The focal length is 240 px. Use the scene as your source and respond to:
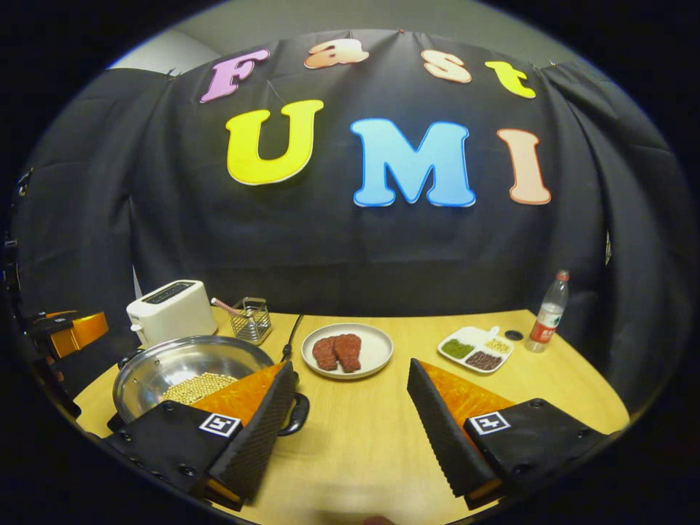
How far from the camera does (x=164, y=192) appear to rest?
2.058 ft

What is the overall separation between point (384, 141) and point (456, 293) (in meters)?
0.568

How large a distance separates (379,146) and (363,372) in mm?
650

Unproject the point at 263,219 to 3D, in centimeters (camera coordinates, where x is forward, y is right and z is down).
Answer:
(67.5, -26.5, -15.0)

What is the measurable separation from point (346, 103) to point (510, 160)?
0.555 metres

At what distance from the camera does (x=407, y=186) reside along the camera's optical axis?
2.020 ft

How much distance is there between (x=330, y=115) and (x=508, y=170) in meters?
0.585

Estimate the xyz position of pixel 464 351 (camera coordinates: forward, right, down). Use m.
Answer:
(0.455, 0.262, 0.231)

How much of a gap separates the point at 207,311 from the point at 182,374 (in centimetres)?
24.6

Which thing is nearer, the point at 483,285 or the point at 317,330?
the point at 317,330

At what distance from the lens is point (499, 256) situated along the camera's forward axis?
63.5 cm

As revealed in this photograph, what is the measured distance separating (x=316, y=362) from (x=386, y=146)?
65.9 centimetres

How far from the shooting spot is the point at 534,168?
1.766 ft

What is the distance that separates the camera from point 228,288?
0.736 meters

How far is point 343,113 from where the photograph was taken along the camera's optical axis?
57.4 cm

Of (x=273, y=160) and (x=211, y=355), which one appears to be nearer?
(x=211, y=355)

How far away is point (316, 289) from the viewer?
0.723 meters

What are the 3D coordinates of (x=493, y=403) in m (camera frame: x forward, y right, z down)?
(0.074, 0.067, 0.074)

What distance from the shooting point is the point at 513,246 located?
620 mm

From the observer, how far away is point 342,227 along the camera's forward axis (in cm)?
66.6

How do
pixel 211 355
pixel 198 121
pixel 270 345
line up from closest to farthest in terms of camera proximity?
pixel 211 355, pixel 270 345, pixel 198 121

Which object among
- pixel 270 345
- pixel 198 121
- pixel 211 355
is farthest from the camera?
pixel 198 121
